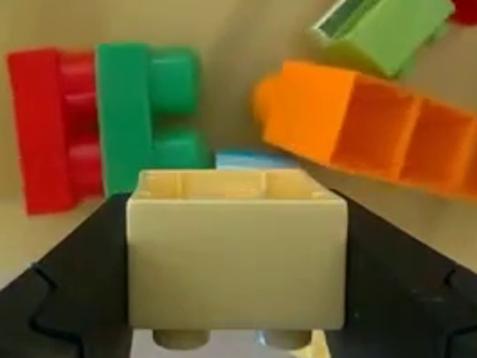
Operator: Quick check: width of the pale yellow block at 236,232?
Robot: The pale yellow block at 236,232 measures 3 cm across.
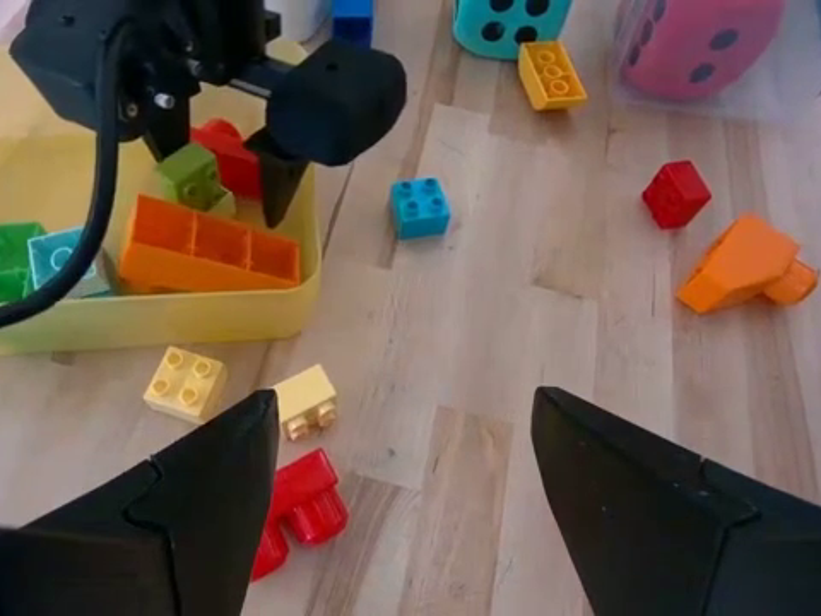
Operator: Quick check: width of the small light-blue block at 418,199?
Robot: The small light-blue block at 418,199 measures 4 cm across.
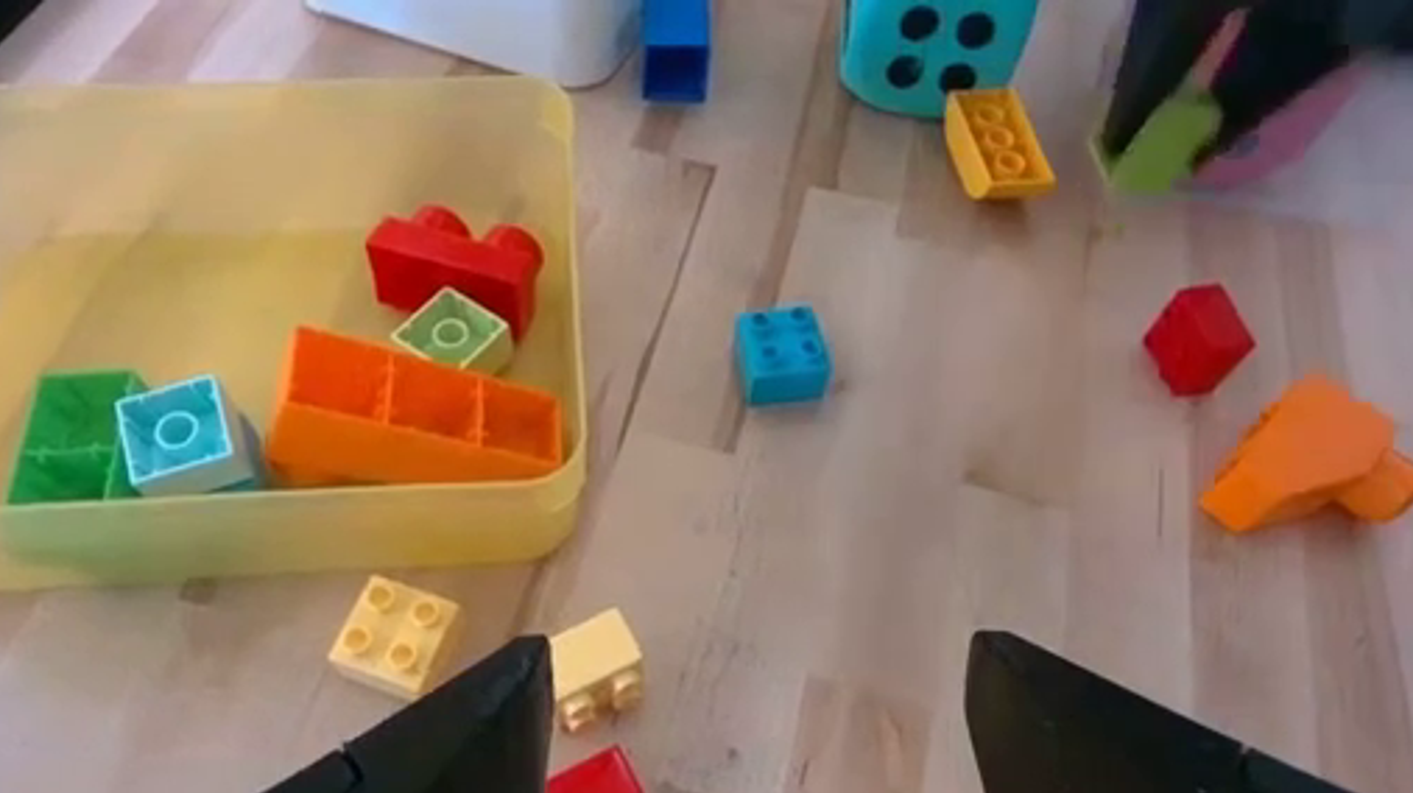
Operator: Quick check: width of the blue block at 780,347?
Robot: The blue block at 780,347 measures 4 cm across.
